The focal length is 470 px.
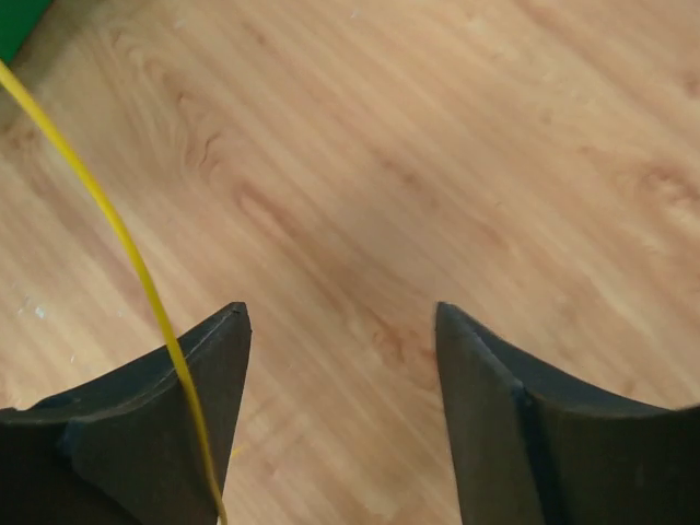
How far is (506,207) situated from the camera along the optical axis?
0.29 meters

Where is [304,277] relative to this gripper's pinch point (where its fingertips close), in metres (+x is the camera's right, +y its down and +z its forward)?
(-0.019, -0.008, 0.143)

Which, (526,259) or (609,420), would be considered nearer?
(609,420)

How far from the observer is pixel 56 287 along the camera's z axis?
0.30 meters

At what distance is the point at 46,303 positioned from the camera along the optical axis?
0.974 feet

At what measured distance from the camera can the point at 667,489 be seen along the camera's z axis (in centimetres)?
4.7

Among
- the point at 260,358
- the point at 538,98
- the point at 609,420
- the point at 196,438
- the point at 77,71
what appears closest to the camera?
the point at 609,420

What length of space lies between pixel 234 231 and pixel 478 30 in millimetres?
214

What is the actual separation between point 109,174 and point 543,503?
1.061 ft

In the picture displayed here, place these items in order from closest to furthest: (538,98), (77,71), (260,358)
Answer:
(260,358) → (538,98) → (77,71)

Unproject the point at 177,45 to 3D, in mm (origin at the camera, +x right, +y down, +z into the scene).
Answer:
(-123, -154, 328)

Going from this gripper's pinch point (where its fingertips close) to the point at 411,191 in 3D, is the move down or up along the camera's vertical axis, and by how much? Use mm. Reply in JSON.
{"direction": "up", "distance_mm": 62}

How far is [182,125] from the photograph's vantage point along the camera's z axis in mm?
316

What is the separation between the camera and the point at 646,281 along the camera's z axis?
0.28m

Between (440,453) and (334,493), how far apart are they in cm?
6.5

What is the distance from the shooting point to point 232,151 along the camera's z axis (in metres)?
0.31

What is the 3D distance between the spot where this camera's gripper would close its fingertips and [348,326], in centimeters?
13.8

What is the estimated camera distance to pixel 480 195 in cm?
29.7

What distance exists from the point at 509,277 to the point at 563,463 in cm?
23.6

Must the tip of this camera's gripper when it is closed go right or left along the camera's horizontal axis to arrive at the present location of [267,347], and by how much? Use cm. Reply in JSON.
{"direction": "left", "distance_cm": 4.1}

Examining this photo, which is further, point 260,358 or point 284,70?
point 284,70

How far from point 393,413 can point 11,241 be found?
27.3 cm

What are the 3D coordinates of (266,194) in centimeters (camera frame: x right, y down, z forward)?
(-5.4, -4.4, 30.4)

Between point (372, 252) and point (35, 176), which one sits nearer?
point (372, 252)

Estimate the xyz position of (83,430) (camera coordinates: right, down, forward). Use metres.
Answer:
(-0.032, 0.020, 0.056)

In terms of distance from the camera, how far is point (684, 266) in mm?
282

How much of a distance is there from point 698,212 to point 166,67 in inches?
14.17
